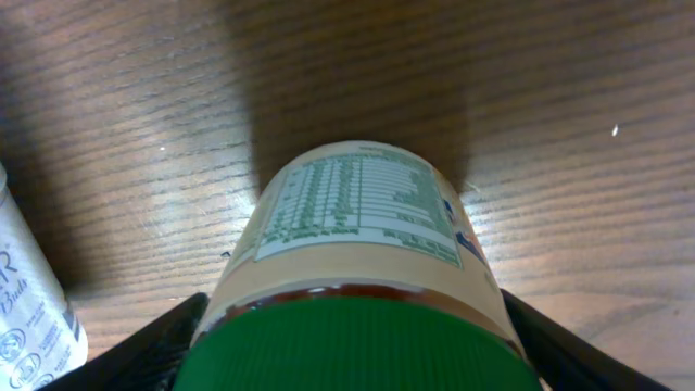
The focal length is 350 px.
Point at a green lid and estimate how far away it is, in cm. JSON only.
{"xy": [333, 343], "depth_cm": 5.5}
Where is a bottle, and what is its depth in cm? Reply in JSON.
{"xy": [355, 305], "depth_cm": 5.9}
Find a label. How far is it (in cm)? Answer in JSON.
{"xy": [41, 331], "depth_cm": 11.0}
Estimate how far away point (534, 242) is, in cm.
12.0
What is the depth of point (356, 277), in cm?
6.3
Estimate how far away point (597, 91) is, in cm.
9.4
